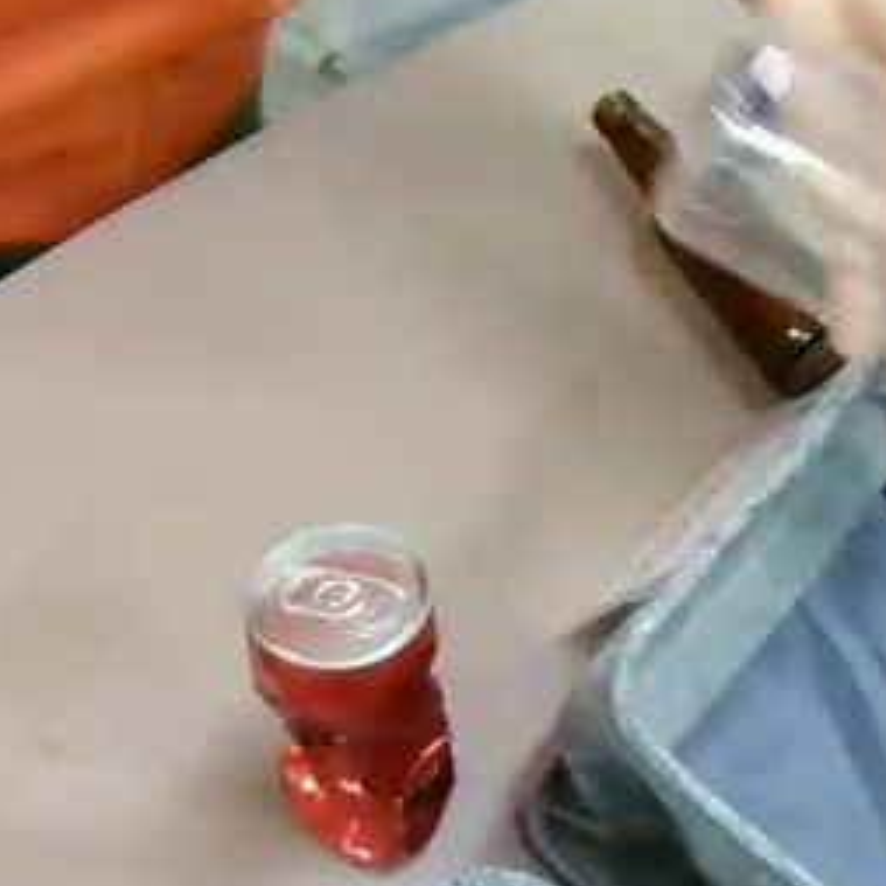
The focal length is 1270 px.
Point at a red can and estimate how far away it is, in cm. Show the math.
Pixel: (344, 639)
Edge pixels: (273, 707), (436, 686)
Apparent size = sqrt((436 - 273)^2 + (707 - 686)^2) = 164 px
True size ≈ 4.7 cm
Depth = focal length * true size / apparent size = 1270 * 4.7 / 164 = 36.4 cm
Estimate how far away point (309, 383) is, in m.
0.53
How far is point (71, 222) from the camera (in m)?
0.57
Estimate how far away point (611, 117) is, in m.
0.64
